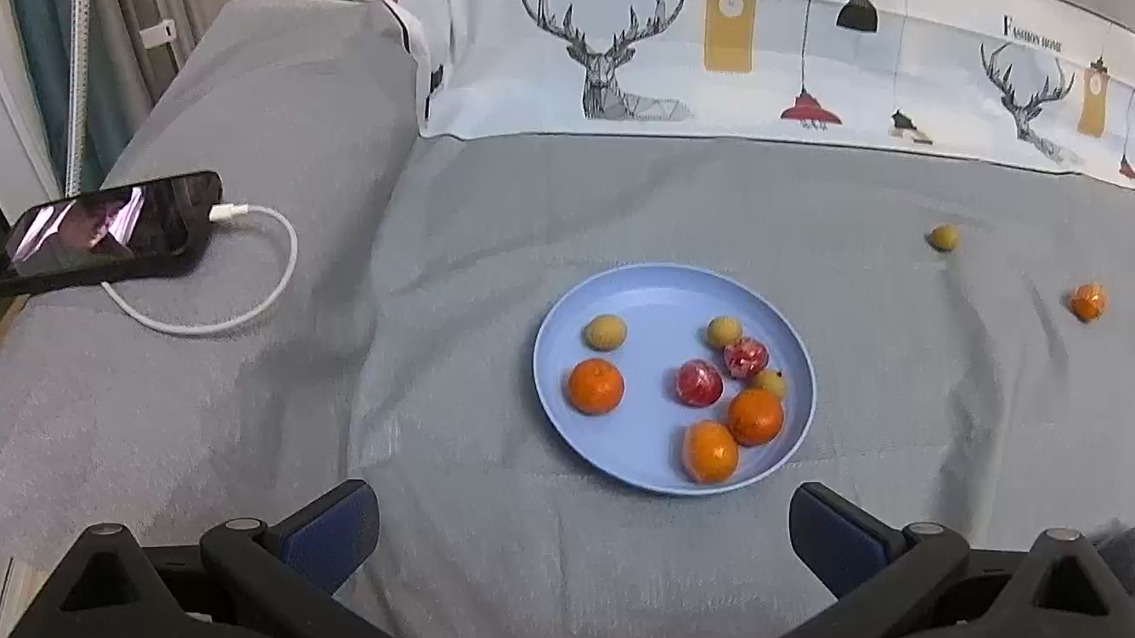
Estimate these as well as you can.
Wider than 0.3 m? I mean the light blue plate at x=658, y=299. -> no
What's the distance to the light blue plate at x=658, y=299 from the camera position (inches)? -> 19 in
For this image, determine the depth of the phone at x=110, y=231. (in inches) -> 11 in
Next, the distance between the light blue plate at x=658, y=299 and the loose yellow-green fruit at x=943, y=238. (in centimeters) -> 32 cm
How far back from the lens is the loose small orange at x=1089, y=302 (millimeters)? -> 497 mm
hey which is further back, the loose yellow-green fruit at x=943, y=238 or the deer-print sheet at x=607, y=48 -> the deer-print sheet
